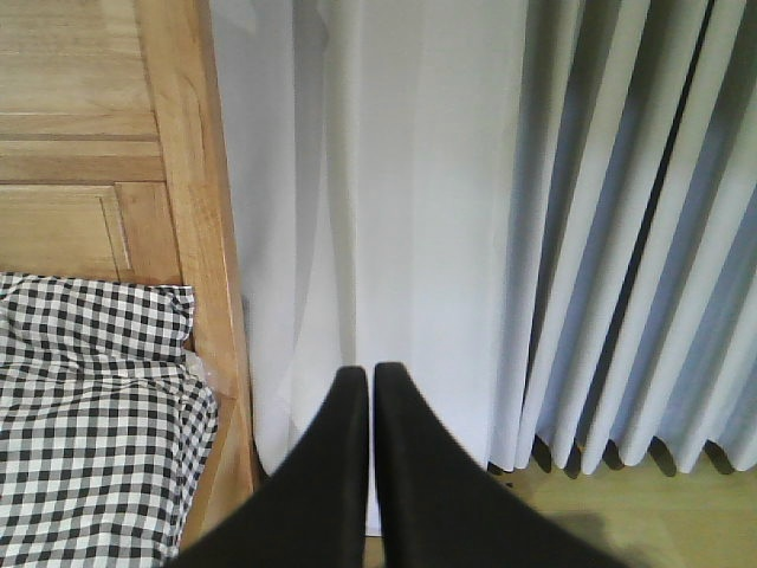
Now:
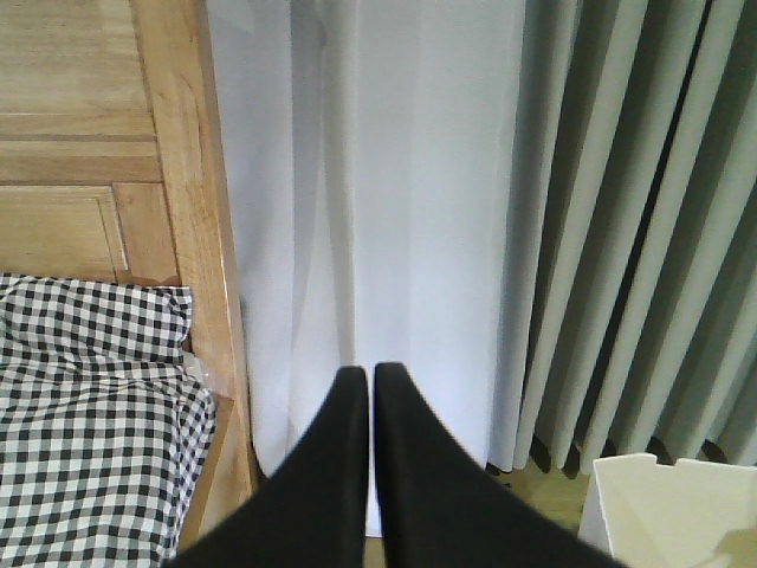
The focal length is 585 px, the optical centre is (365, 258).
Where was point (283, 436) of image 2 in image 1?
[284, 435]
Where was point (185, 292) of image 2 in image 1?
[187, 292]
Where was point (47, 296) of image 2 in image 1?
[50, 295]
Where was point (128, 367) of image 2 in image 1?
[130, 366]
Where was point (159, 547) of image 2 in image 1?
[161, 545]
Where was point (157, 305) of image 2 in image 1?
[160, 305]
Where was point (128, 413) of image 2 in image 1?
[130, 412]
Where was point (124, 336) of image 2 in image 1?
[127, 335]
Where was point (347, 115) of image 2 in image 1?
[349, 115]
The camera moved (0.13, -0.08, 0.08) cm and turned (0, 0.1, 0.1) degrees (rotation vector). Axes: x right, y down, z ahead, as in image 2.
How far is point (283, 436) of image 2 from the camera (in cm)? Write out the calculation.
Match in image 1: (284, 435)
Lens distortion: small
With the camera's turn undone = (284, 435) rotated by (0, -0.1, -0.1) degrees = (283, 435)
Shift in y = 435 - 436 = -1 px, too small to triangulate
Estimated depth: about 94.9 cm
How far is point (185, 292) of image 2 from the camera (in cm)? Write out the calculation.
Match in image 1: (187, 292)
Lens distortion: small
With the camera's turn undone = (187, 292) rotated by (0, -0.1, -0.1) degrees = (186, 292)
Shift in x = 186 - 185 = 1 px, too small to triangulate
Estimated depth: about 78.3 cm
